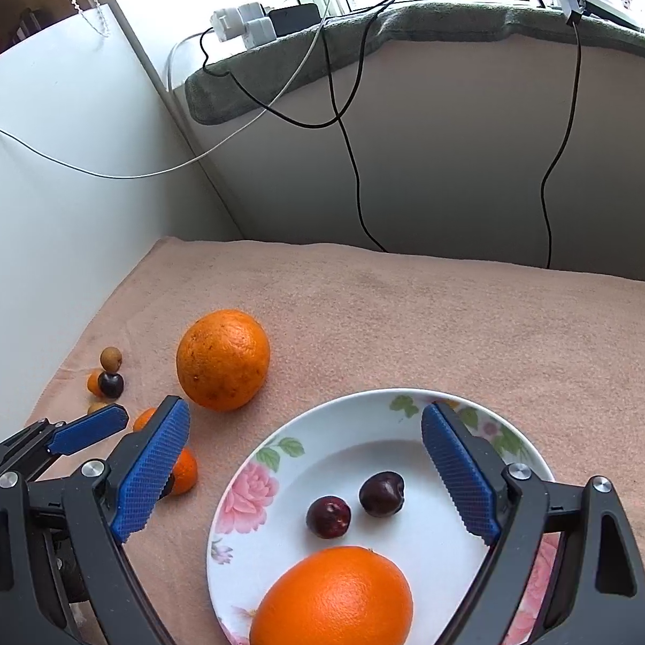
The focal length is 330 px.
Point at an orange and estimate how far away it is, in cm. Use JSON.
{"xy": [225, 353], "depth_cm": 20.0}
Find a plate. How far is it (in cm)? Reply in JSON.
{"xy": [341, 442], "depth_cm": 17.0}
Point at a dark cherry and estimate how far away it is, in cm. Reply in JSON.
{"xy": [329, 514], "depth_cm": 14.4}
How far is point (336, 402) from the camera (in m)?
0.174
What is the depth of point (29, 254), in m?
0.287
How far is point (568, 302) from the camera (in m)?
0.181
